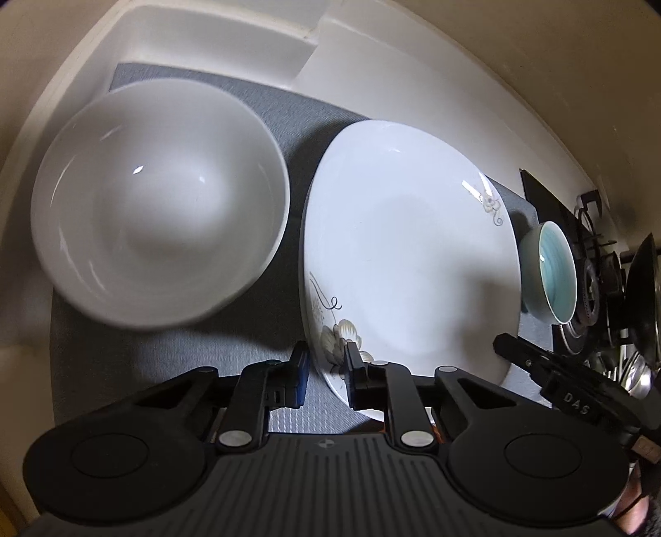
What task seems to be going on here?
Handling or sorting dishes

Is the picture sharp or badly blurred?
Mostly sharp

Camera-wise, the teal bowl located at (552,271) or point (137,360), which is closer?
Point (137,360)

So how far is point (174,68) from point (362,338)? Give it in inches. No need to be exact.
About 9 inches

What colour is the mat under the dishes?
Grey

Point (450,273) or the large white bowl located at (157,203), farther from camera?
Point (450,273)

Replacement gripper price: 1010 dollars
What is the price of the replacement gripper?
1010 dollars

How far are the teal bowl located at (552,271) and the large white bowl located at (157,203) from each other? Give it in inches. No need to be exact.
About 17 inches

